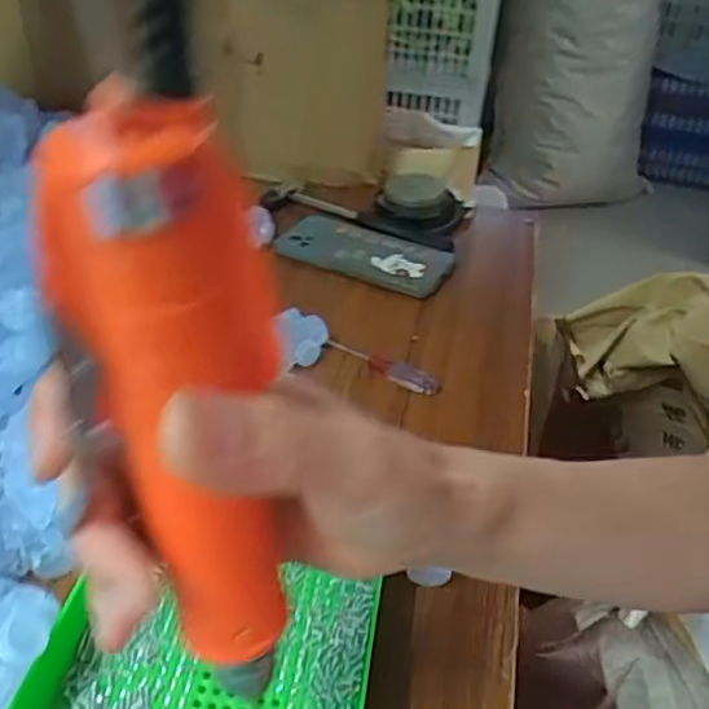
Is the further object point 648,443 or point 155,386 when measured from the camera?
point 648,443

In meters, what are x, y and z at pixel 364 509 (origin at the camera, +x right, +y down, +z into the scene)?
(0.003, 0.040, 0.187)

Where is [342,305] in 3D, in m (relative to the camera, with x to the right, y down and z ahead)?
(-0.012, -0.045, 0.678)

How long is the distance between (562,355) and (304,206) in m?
0.33

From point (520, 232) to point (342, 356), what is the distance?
321 mm

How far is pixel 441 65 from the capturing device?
2.32 meters

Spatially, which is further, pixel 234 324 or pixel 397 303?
pixel 397 303

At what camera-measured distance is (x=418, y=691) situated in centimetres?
35.5

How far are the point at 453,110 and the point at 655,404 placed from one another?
1.89m

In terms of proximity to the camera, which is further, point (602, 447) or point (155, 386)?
point (602, 447)

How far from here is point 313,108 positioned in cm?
98.0

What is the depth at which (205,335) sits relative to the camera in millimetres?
161

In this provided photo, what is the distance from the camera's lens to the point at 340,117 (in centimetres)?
100.1

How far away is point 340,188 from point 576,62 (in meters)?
1.93

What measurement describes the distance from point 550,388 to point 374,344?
25.5cm

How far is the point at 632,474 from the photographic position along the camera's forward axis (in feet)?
1.01

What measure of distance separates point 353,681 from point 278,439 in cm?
23.2

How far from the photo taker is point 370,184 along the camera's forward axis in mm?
812

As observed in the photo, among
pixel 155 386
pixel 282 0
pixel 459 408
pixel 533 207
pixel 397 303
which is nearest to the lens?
pixel 155 386

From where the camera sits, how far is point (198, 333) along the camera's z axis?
159mm

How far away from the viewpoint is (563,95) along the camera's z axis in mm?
2331

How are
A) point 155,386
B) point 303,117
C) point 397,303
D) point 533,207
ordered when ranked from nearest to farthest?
1. point 155,386
2. point 397,303
3. point 303,117
4. point 533,207

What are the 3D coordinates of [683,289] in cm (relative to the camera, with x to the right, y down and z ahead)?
(35.6, -7.1, 78.4)
